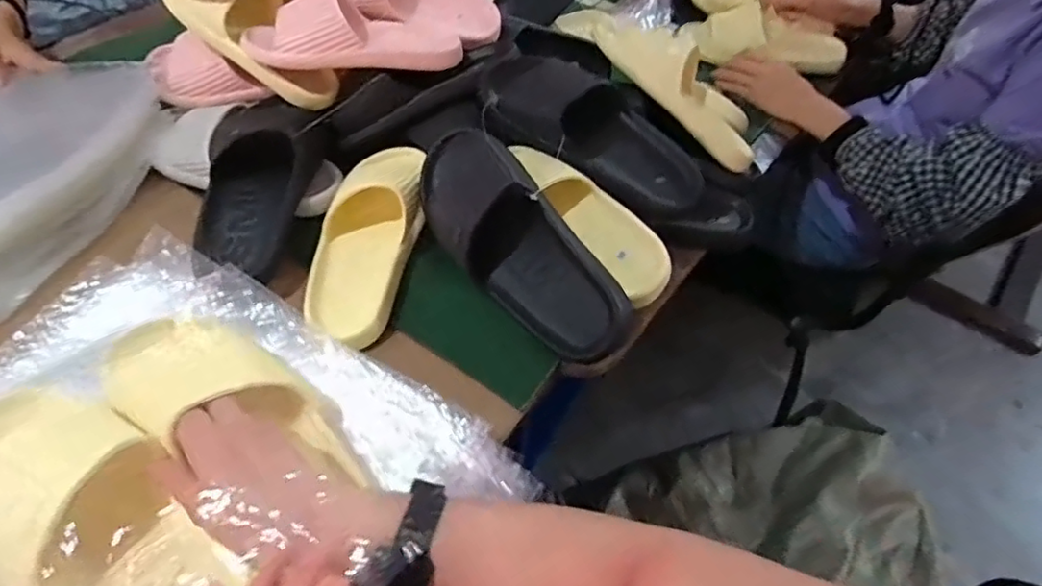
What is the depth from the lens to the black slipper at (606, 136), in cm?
67.3
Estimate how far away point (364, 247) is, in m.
0.60
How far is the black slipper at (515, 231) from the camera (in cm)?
60.0
